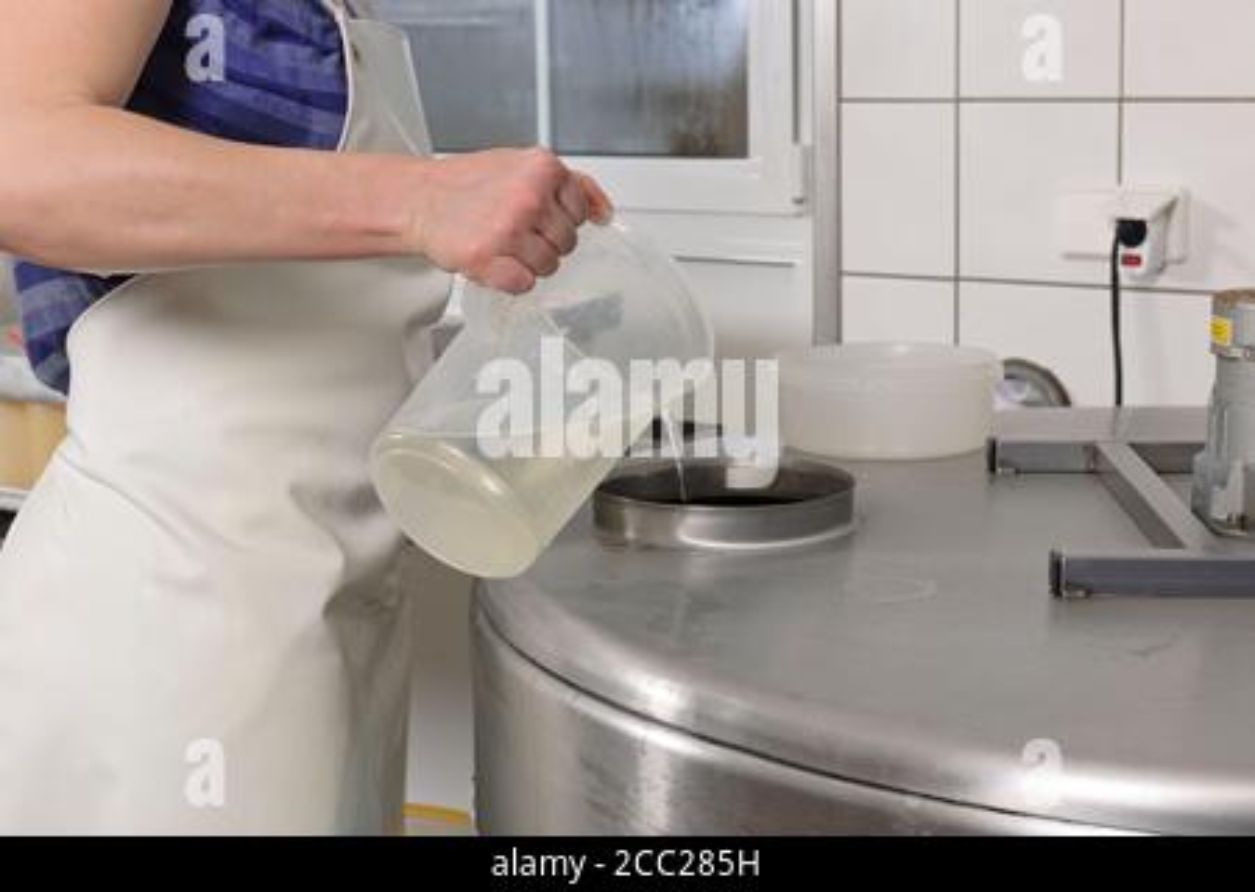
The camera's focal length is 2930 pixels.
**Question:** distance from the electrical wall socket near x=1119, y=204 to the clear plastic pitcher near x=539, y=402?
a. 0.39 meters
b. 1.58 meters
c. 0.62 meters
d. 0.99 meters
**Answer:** d. 0.99 meters

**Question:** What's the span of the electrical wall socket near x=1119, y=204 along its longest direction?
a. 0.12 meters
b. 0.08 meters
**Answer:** a. 0.12 meters

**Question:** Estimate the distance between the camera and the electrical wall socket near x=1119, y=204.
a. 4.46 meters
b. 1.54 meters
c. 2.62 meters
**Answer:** c. 2.62 meters

